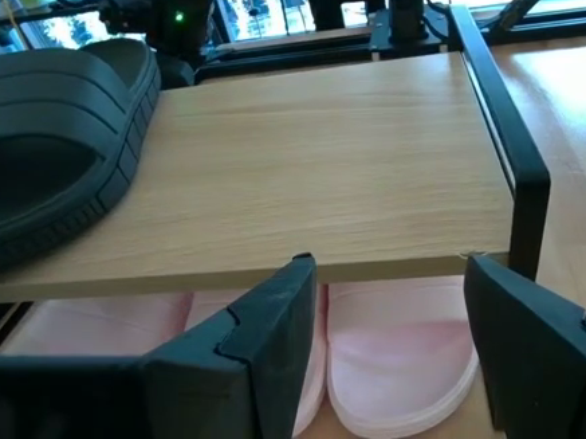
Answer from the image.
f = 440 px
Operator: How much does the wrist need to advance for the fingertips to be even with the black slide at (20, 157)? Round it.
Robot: 13 centimeters.
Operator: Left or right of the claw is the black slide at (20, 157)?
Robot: Left.
